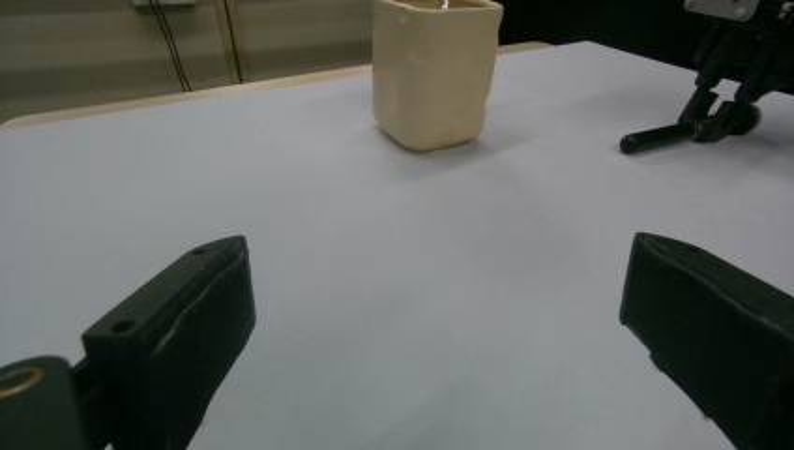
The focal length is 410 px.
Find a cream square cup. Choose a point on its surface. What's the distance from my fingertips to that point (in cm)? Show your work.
Where the fingertips would meet: pixel (432, 252), depth ≈ 11.4 cm
Cream square cup: pixel (433, 34), depth ≈ 27.7 cm
Forward = object depth - fingertip depth = 27.7 - 11.4 = 16.3 cm
Right of the fingertips ≈ 1.5 cm
Down from the fingertips ≈ -13.8 cm
Total distance = sqrt(forward^2 + right^2 + down^2) = sqrt(16.3^2 + 1.5^2 + (-13.8)^2) = 21.4 cm
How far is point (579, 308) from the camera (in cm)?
21.1
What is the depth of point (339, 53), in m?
1.624
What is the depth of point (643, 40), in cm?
104.9
